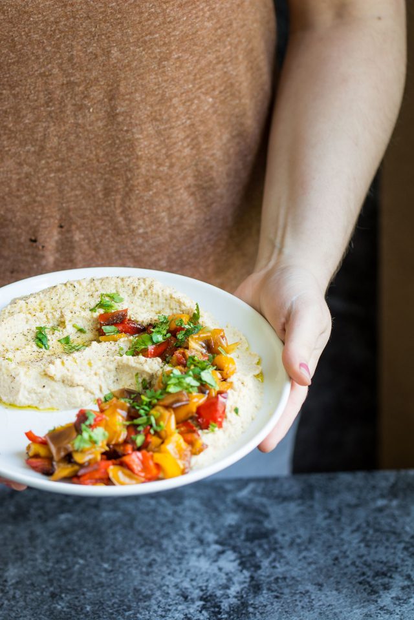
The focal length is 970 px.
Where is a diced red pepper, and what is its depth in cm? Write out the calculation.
Pixel: (142, 465)
Edge pixels: (126, 455), (159, 475)
Apparent size = √((159 - 126)² + (475 - 455)²) = 39 px
True size ≈ 3.0 cm
Depth = focal length · true size / apparent size = 970 · 3.0 / 39 = 74.6 cm
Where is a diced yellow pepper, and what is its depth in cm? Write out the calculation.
Pixel: (178, 451)
Edge pixels: (169, 436), (189, 467)
Apparent size = √((189 - 169)² + (467 - 436)²) = 37 px
True size ≈ 3.0 cm
Depth = focal length · true size / apparent size = 970 · 3.0 / 37 = 78.6 cm
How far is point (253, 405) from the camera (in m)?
0.84
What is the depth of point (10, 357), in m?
0.87
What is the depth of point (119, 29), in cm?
95.1
